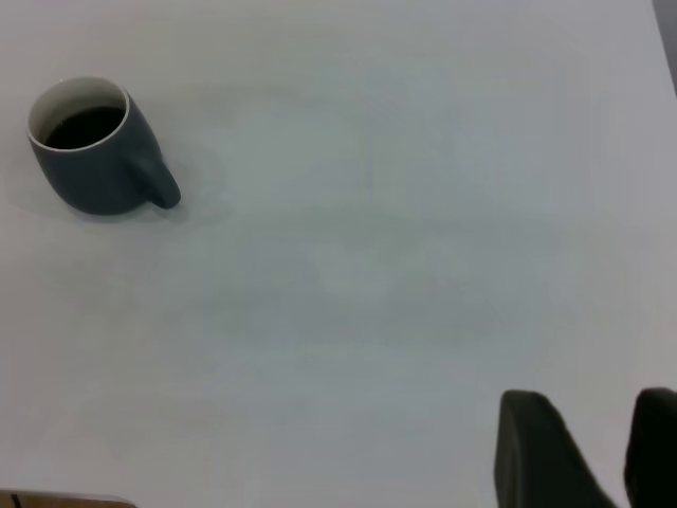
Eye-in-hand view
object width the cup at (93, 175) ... 0.092 metres
